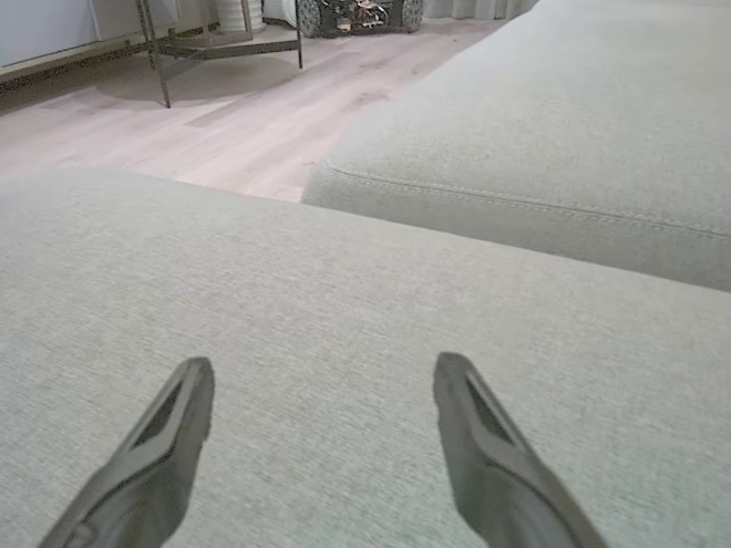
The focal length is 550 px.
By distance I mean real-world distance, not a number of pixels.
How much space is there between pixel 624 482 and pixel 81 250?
31.6cm

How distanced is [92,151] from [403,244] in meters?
1.603

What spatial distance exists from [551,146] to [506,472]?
501mm

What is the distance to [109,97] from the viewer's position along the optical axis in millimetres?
2185

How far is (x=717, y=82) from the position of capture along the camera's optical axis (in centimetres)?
67.4

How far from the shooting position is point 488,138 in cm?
55.6

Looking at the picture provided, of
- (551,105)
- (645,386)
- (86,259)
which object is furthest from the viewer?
(551,105)

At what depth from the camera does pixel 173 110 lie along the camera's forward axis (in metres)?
1.985

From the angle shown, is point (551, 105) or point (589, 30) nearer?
point (551, 105)

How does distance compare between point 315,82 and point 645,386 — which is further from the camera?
point 315,82

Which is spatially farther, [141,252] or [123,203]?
[123,203]

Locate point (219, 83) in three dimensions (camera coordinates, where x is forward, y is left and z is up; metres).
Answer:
(2.319, 0.612, 0.793)

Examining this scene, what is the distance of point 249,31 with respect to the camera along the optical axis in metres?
3.176

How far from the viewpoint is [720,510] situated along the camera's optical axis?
0.557ft

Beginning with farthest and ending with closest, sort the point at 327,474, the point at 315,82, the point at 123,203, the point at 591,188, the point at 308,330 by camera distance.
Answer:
the point at 315,82
the point at 591,188
the point at 123,203
the point at 308,330
the point at 327,474

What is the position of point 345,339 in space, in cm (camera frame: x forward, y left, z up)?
(24.5, 0.9, -3.0)

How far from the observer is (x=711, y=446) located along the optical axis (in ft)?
0.633

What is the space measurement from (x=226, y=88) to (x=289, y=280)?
215.8cm

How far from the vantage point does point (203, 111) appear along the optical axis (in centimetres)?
197.4

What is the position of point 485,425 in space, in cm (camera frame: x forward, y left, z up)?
(8.7, -1.9, -2.4)

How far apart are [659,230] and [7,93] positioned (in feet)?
9.007

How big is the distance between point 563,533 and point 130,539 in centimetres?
5.6

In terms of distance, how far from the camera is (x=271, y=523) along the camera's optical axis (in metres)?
0.164
